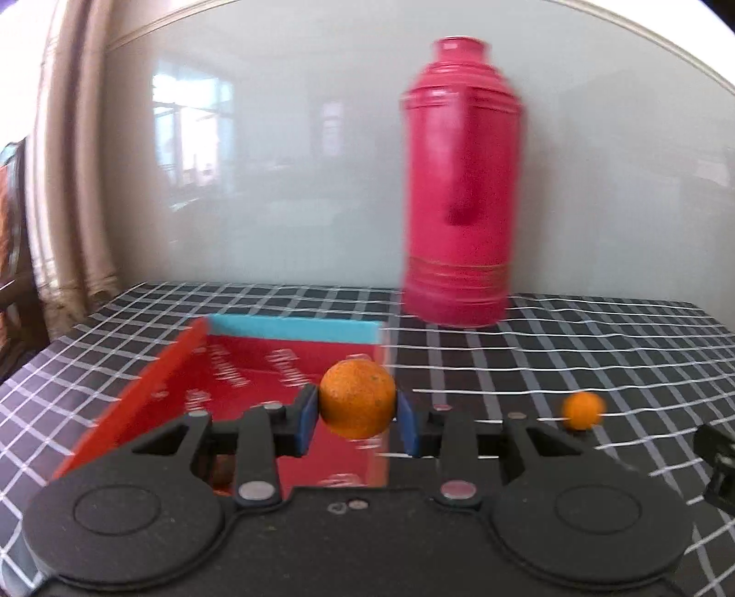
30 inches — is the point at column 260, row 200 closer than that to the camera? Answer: Yes.
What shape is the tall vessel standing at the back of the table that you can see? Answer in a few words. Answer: Cylindrical, with a narrower top
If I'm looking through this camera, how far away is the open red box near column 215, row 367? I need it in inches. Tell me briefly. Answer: 11.8 inches or so.
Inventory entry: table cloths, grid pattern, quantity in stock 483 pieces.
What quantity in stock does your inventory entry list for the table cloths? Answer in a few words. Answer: 483 pieces
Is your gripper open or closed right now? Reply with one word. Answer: Closed
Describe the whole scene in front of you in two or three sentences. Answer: My gripper is holding a round orange item above a table with a dark cloth patterned with light grid lines. A red box with a blue far edge is on the left, and another small orange item rests on the cloth to the right. A tall pinkish-red thermos stands at the back against a pale, glossy wall, with a beige curtain at the left.
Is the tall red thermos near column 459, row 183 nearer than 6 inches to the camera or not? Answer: No.
